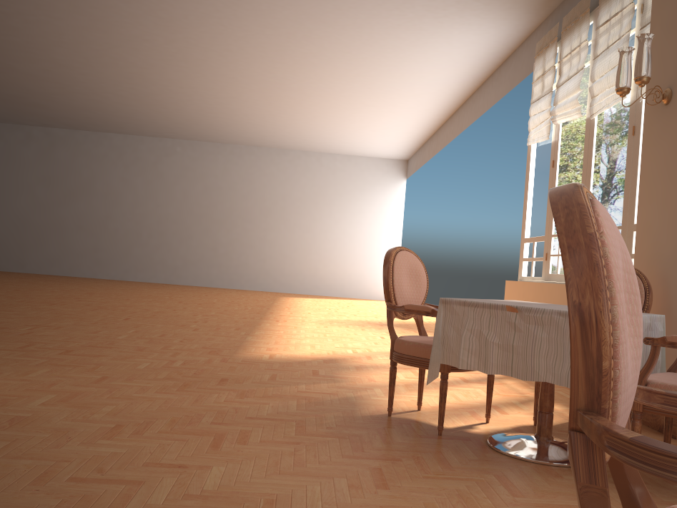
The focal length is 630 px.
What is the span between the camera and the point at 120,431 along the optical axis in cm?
275

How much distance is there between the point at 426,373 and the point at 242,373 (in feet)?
5.02

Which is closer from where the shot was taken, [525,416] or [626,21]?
[525,416]

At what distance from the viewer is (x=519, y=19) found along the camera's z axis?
7.76 meters

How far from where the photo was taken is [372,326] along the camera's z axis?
29.5 feet

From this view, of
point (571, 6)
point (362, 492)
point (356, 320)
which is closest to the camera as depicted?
point (362, 492)

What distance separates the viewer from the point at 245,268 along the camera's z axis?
17.6m

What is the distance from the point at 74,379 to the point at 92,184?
1485 cm

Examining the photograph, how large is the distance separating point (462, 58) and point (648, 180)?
5.91 m

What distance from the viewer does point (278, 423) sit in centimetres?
308

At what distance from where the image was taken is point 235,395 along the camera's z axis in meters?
3.67

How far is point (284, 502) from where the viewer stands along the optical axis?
2.07 meters

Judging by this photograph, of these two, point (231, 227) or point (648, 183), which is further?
point (231, 227)

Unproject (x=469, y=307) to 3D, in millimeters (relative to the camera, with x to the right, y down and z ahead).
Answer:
(591, 241, 2854)

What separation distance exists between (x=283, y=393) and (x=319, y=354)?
73.4 inches

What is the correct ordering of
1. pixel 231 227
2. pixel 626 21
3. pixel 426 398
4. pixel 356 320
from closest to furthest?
pixel 426 398, pixel 626 21, pixel 356 320, pixel 231 227

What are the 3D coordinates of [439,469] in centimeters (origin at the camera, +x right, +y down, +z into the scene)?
(41, 87, 255)

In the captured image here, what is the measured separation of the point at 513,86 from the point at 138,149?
11843 millimetres

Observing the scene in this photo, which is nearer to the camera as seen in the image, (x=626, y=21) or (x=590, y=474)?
(x=590, y=474)

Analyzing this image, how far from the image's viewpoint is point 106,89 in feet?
42.1

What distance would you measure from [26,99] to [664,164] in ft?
46.4

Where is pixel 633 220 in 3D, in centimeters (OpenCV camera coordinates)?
(234, -26, 500)

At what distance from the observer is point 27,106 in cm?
1496
